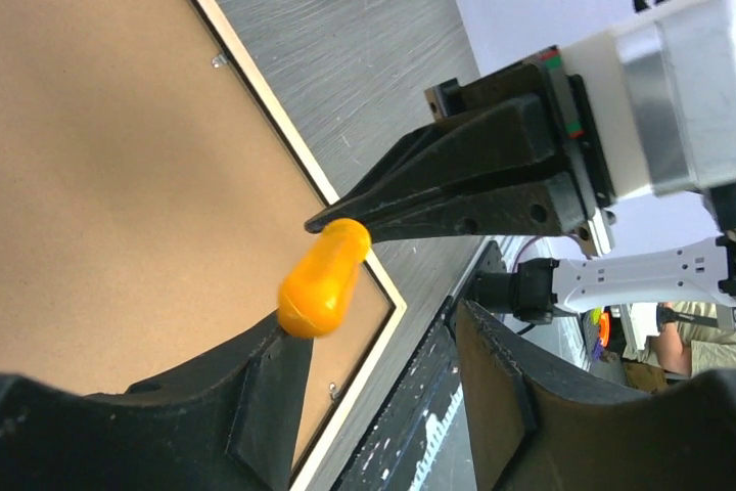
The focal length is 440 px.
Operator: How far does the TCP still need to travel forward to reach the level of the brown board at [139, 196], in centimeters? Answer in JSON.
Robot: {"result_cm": 14.4}
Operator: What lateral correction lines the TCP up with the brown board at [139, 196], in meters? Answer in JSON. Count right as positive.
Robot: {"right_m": -0.174}
